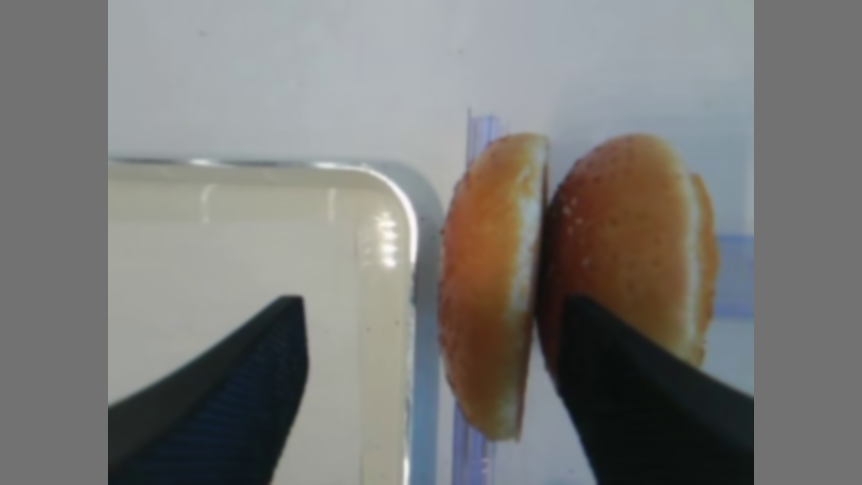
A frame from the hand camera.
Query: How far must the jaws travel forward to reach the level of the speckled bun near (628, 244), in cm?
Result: roughly 0.8 cm
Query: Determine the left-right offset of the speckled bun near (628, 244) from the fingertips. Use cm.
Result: 4.9 cm right
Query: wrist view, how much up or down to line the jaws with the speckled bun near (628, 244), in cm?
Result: 1.9 cm up
